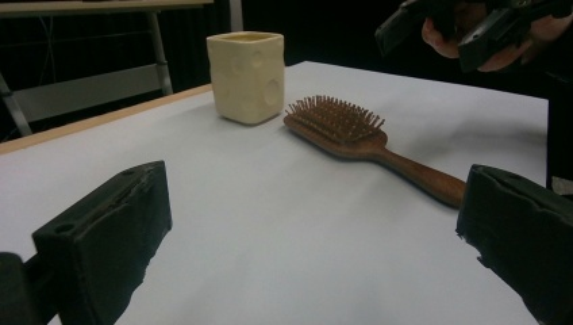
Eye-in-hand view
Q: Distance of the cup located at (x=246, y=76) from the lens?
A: approximately 0.366 metres
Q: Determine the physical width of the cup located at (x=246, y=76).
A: approximately 0.099 metres
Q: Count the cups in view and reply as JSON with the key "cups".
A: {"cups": 1}
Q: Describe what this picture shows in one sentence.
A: A brown hairbrush and a cream-coloured cup sit on a white tabletop between dark gripper fingers, with a hand and another dark gripper visible at the upper right.
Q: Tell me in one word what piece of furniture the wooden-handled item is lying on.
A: Table
